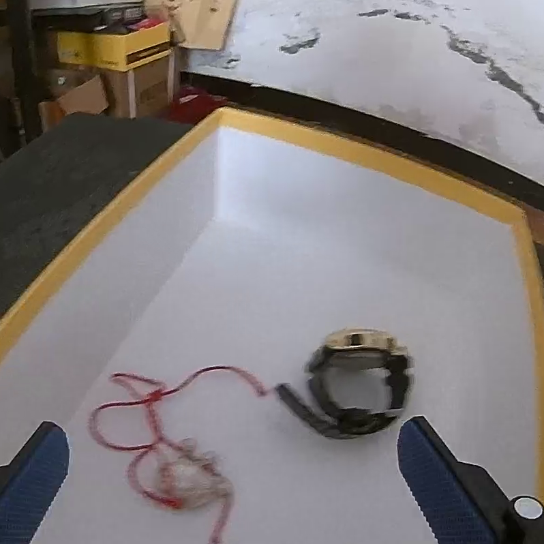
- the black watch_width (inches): 3
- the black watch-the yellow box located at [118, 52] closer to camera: black watch
